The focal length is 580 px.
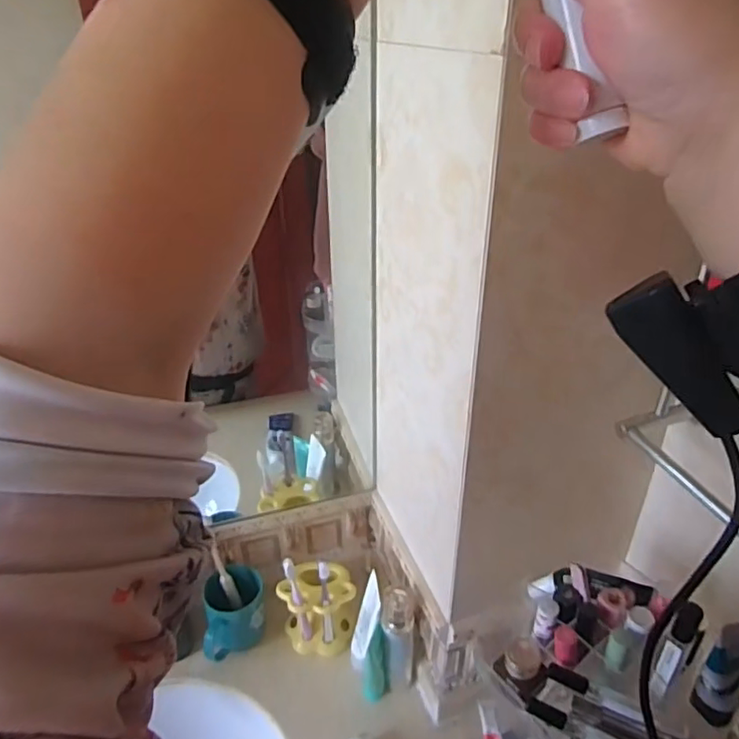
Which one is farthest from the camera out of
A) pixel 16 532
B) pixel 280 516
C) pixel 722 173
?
pixel 280 516

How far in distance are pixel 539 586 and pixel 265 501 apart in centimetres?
52.6

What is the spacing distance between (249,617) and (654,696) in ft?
1.78

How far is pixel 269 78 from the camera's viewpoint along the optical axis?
18.2 cm

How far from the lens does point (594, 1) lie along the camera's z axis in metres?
0.20

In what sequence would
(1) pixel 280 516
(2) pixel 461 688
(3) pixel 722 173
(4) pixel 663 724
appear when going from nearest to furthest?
1. (3) pixel 722 173
2. (4) pixel 663 724
3. (2) pixel 461 688
4. (1) pixel 280 516

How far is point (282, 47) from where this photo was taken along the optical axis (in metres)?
0.18

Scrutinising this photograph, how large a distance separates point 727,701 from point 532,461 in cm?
25.3

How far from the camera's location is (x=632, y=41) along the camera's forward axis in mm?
198

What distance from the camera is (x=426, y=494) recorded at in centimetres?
69.8

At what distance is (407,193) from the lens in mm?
580

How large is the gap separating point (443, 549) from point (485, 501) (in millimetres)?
94

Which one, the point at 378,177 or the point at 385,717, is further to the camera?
the point at 385,717

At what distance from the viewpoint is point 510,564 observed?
67.2 centimetres

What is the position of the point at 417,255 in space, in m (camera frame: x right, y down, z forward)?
(0.048, -0.114, 0.584)

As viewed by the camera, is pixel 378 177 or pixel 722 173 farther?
pixel 378 177

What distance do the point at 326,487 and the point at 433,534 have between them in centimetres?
45.6

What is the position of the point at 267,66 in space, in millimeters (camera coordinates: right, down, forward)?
(-31, -94, 180)

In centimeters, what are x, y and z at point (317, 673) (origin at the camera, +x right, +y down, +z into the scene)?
(-7.4, 43.2, 82.9)

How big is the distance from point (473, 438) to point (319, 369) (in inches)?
29.79

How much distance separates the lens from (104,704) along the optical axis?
0.15 meters

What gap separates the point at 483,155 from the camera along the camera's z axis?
1.420 ft

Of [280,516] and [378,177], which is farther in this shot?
[280,516]
